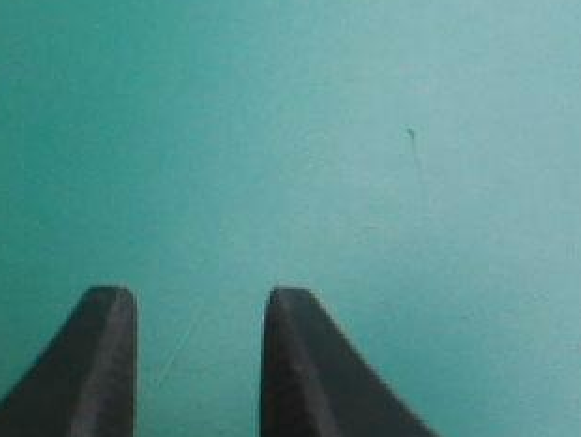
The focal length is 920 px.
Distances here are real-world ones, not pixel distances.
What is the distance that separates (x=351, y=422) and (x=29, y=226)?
25.1 cm

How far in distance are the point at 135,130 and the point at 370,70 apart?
83mm

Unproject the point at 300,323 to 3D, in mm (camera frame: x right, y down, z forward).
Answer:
(1, 12, 109)

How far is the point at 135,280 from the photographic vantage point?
1.029 feet

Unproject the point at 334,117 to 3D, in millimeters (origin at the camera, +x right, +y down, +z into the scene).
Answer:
(15, -34, 310)

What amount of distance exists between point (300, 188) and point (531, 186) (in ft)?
0.234

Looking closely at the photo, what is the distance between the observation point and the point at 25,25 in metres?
0.330

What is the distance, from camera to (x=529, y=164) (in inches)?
11.82

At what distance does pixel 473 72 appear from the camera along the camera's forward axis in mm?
305

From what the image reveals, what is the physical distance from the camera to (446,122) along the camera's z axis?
1.000 feet

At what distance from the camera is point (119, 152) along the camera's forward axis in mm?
320

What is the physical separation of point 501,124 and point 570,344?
0.225ft

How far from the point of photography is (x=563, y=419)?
292 millimetres

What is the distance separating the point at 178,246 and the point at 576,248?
12.4 centimetres

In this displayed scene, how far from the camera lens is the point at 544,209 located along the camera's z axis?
0.298 m

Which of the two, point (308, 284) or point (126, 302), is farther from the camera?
point (308, 284)

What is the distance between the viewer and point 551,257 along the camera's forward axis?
0.297 metres

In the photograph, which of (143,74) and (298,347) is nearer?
(298,347)

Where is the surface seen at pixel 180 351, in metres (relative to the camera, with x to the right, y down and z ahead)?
(-0.036, 0.043, 0.309)

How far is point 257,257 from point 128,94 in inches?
2.91

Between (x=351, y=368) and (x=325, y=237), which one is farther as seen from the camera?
(x=325, y=237)
